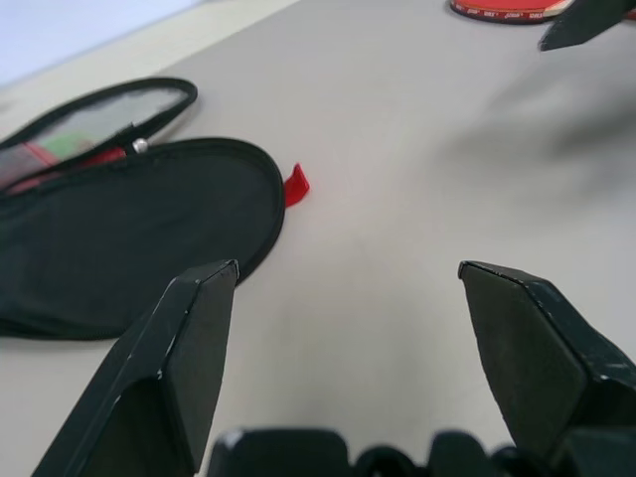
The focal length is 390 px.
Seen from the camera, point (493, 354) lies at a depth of 3.4 inches.
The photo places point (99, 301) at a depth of 8.7 inches.
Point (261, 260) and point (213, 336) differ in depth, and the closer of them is point (213, 336).
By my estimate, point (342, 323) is 7.5 inches from the camera.
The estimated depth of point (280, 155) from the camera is 11.8 inches.
